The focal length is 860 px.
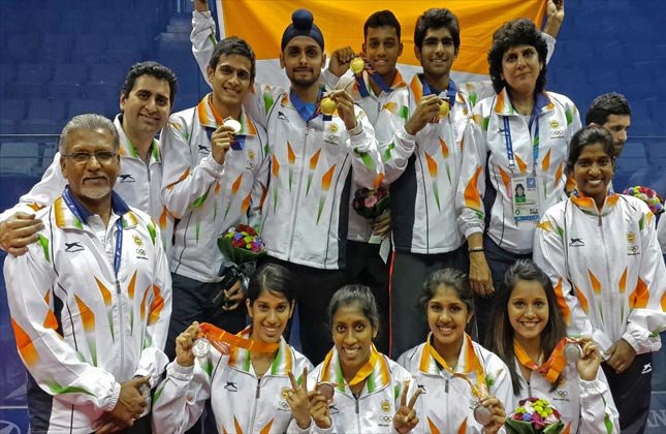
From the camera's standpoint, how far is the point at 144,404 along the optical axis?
324 centimetres

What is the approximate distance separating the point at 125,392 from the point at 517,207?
2.06m

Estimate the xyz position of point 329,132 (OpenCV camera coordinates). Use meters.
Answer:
(-0.02, -0.42, 4.25)

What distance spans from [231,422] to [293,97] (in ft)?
5.32

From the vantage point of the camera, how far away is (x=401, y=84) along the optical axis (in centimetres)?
444

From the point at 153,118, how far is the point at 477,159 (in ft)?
5.21

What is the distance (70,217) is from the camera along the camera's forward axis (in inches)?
127

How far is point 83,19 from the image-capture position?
21.0 ft

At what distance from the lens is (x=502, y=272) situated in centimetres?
423

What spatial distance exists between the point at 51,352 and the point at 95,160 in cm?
73

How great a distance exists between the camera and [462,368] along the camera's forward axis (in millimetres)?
3773

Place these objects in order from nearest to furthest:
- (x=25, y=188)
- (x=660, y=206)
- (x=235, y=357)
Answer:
(x=235, y=357) < (x=660, y=206) < (x=25, y=188)

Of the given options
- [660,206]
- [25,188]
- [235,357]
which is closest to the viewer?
[235,357]

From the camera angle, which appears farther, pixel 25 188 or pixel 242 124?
pixel 25 188

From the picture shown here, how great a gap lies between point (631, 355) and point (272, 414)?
1.65 meters

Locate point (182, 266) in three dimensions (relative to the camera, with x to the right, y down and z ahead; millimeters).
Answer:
(-733, 239, 4180)

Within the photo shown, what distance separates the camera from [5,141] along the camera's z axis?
5969mm

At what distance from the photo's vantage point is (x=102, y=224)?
330 cm

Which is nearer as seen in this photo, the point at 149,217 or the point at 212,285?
the point at 149,217

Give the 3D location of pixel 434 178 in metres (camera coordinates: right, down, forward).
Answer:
(0.50, -0.19, 4.27)

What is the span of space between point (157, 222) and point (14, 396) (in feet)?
7.16

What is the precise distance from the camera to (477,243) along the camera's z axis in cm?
416

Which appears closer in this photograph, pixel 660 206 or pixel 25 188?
pixel 660 206
